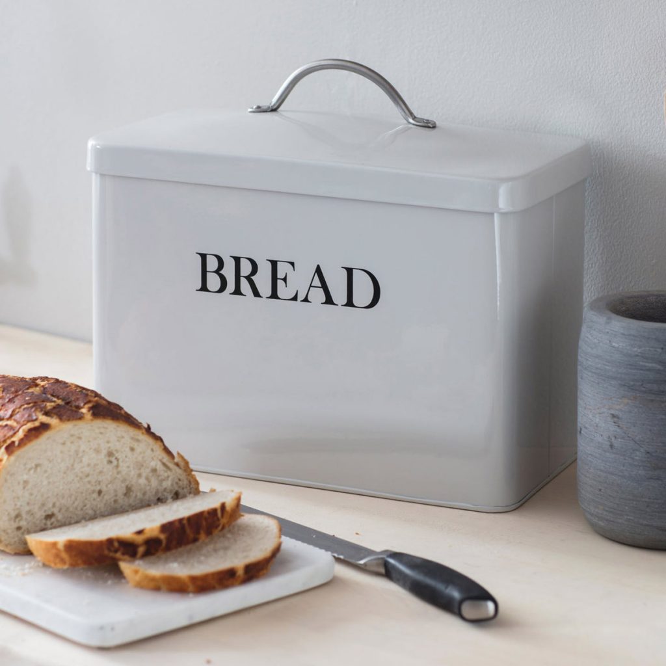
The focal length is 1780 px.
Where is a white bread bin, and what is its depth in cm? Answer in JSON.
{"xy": [344, 296], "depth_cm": 116.1}
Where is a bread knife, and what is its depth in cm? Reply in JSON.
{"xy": [402, 572], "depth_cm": 104.6}
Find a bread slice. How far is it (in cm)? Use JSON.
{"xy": [136, 532], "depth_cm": 102.6}
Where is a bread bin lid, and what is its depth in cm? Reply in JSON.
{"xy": [343, 157], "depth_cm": 115.3}
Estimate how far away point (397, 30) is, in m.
1.32
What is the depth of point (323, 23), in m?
1.35
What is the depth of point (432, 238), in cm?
113.2
